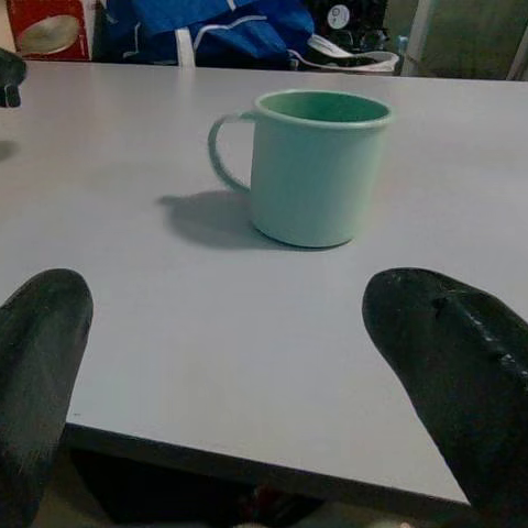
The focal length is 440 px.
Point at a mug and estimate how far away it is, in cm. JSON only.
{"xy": [317, 164], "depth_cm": 24.6}
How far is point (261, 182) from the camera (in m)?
0.273
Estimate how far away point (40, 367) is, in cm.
7.2
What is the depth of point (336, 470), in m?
0.161
